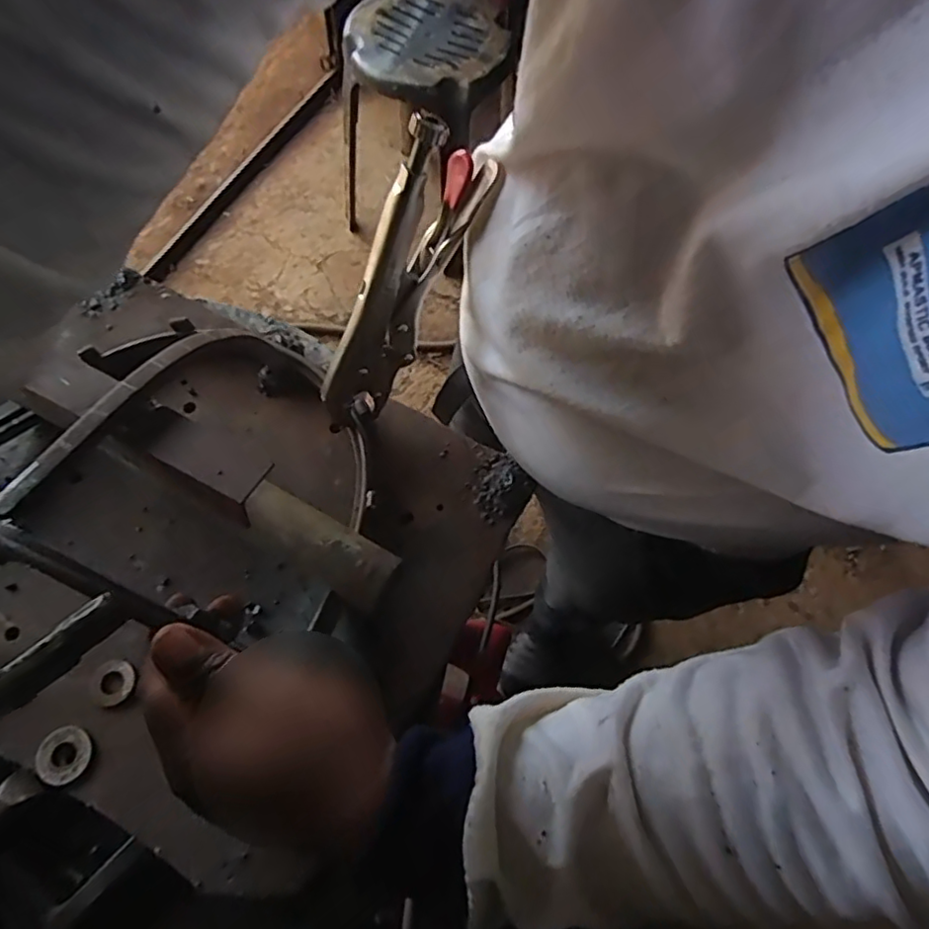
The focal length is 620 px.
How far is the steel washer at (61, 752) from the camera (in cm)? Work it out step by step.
Opposite edges: (65, 726), (65, 787)
Physical size across the view ~ 3.2 cm
Size in pixels = 787 - 726 = 61 px
Distance from the camera = focal length * physical size / size in pixels = 620 * 3.2 / 61 = 32.5 cm
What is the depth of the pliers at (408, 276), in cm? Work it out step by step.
Opposite edges: (437, 117), (333, 430)
Physical size across the view ~ 17.4 cm
Size in pixels = sqrt((437 - 333)**2 + (430 - 117)**2) = 330 px
Distance from the camera = focal length * physical size / size in pixels = 620 * 17.4 / 330 = 32.7 cm
